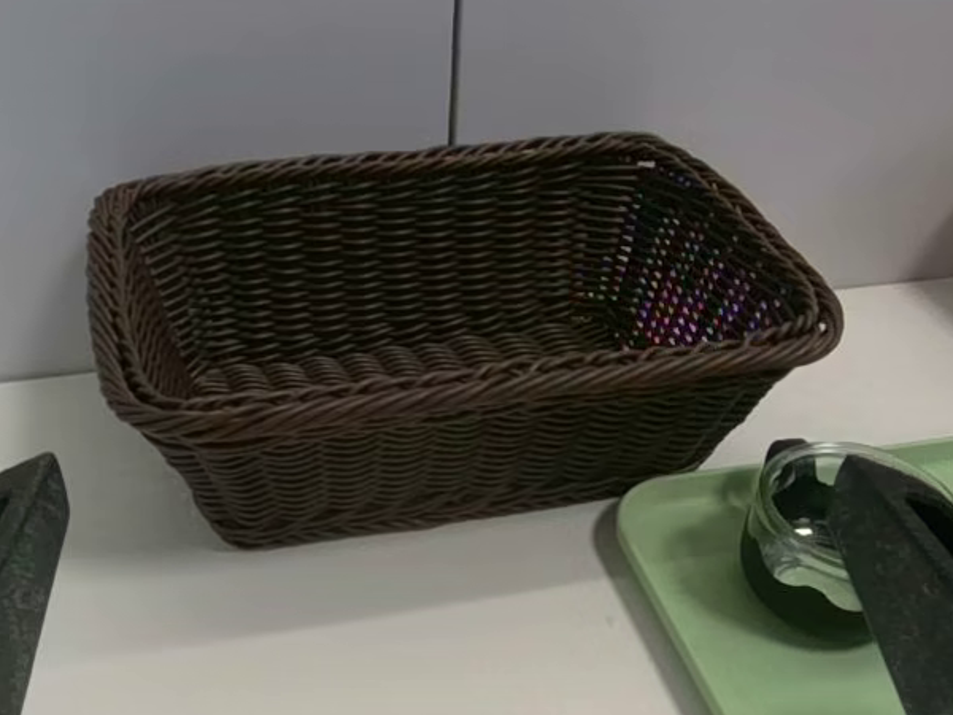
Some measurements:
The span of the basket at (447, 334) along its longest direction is 289 millimetres.
